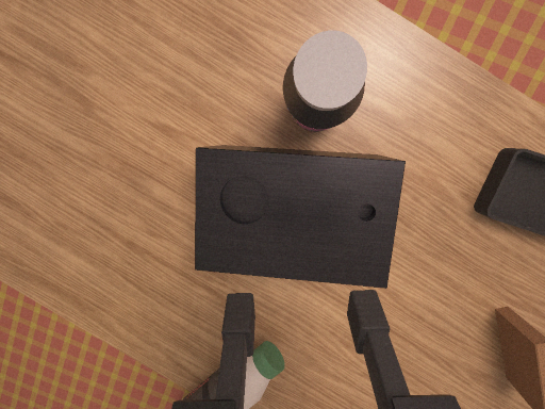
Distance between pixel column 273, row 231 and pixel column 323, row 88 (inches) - 4 inches
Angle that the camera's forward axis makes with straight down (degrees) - 13 degrees
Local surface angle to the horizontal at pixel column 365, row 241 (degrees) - 0 degrees
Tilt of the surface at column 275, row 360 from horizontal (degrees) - 89 degrees
